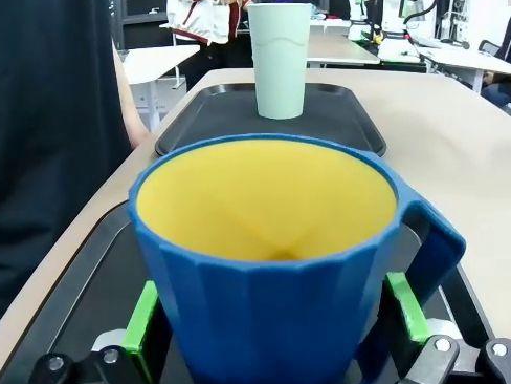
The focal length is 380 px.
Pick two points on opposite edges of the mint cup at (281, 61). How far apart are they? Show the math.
True size ~ 7.2 cm
Opposite edges: (253, 61), (306, 61)
Size in the image = 306 - 253 = 53 px
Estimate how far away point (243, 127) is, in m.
0.489
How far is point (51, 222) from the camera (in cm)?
29.4
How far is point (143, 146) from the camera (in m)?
0.444
